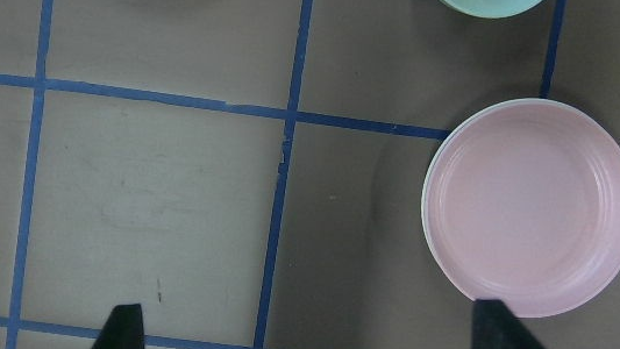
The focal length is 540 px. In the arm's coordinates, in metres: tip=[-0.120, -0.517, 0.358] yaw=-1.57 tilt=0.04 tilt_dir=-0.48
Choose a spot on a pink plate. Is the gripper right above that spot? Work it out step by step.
Pink plate: at (527, 194)
Where the gripper would land: (267, 154)
Gap right in the image ≈ 0.253 m
Gap up in the image ≈ -0.042 m
Image right, in the arm's axes = (cos(yaw), sin(yaw)) = (cos(-1.57), sin(-1.57)) = (0.001, -1.000)
Image up, in the arm's axes = (-sin(yaw), cos(yaw)) = (1.000, 0.001)
Move = gap right × image right + gap up × image up = 0.253 × (0.001, -1.000) + (-0.042) × (1.000, 0.001) = (-0.042, -0.253) m
New position = tip + move = (-0.120, -0.517) + (-0.042, -0.253) = (-0.162, -0.770) m
Length of the move = √((-0.042)² + (-0.253)²) = 0.256 m
Lined up (within 0.02 m)? 0.256 ≥ 0.02, so no
